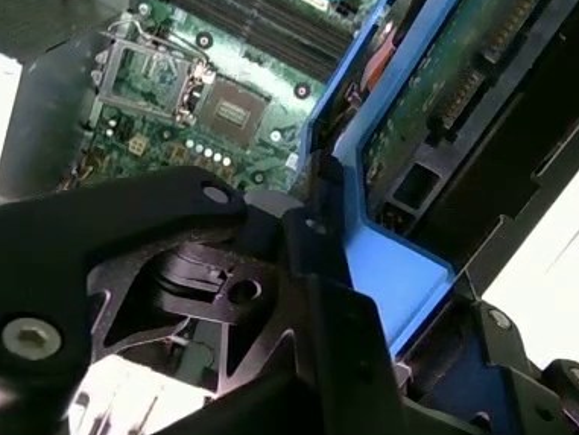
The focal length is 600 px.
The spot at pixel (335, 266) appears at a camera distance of 109 millimetres.
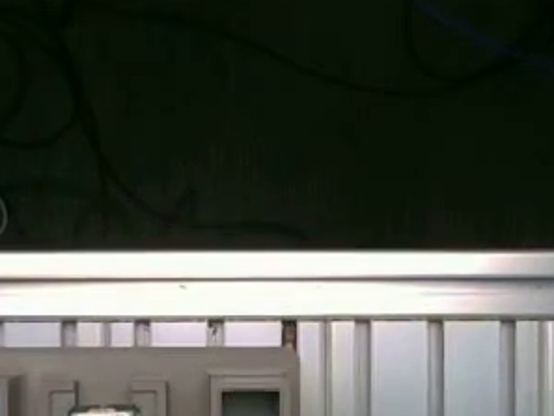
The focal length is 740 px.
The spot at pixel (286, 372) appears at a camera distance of 385 millimetres.
